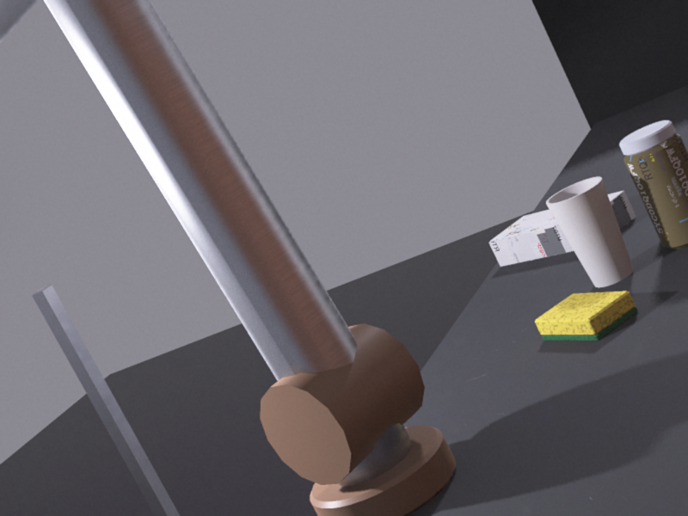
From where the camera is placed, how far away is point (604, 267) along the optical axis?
135.5 cm

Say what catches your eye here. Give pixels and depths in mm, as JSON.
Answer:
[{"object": "sponge", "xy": [586, 316], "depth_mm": 1217}, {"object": "cup", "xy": [592, 230], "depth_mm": 1342}]

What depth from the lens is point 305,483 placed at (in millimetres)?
3975

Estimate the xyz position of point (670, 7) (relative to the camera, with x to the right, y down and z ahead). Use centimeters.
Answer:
(60.7, -46.6, 226.0)

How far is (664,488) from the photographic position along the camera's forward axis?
2.822 feet

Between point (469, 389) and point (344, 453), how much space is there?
280 millimetres

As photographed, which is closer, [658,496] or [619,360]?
[658,496]

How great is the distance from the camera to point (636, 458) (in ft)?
3.032

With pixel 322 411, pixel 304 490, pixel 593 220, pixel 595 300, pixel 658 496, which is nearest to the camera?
pixel 658 496

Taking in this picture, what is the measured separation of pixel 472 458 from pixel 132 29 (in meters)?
0.473

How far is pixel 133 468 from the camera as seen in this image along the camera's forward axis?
3511 mm

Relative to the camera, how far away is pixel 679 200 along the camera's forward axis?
4.392 ft

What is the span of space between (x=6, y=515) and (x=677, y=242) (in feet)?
15.347

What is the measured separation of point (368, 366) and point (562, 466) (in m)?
0.184

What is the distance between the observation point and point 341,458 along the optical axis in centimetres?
101.8

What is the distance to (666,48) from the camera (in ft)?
7.507

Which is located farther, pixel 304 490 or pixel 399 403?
pixel 304 490

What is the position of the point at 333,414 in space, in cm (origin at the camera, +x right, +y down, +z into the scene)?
(-0.9, 12.8, 100.0)
